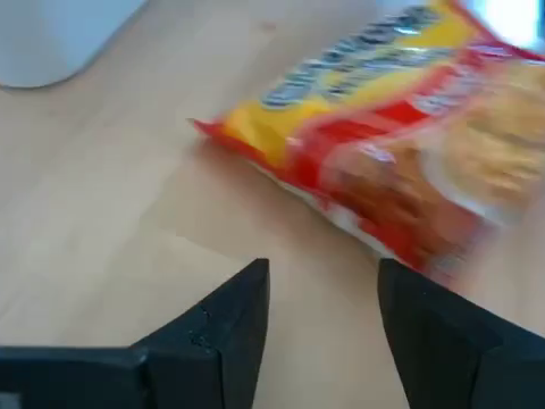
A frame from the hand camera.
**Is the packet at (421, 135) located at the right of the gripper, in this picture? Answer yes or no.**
yes

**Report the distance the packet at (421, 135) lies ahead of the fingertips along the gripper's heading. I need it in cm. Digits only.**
3.3

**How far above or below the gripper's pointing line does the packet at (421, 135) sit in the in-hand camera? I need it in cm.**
up by 3.5

